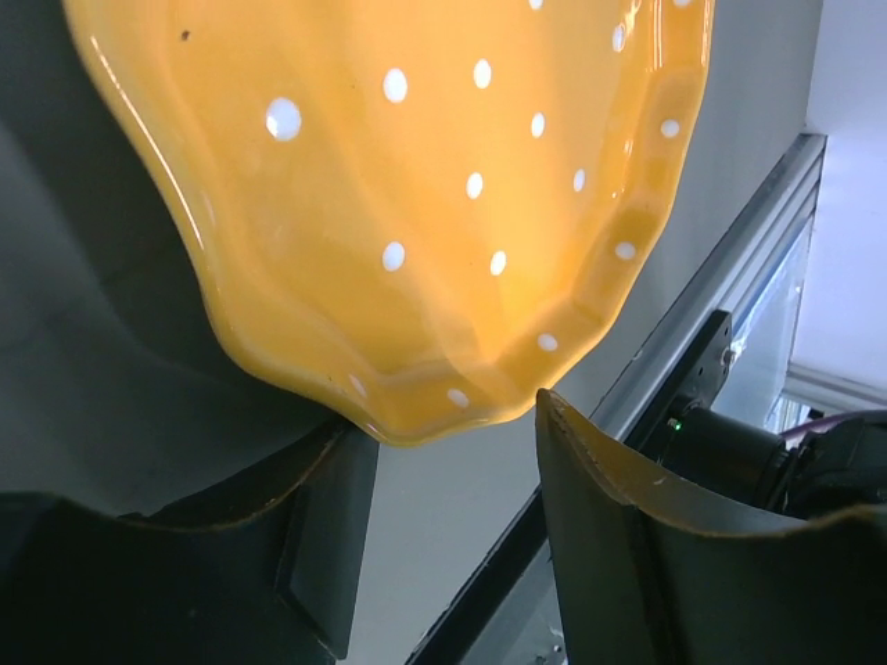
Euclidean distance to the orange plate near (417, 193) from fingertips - 5.7 cm
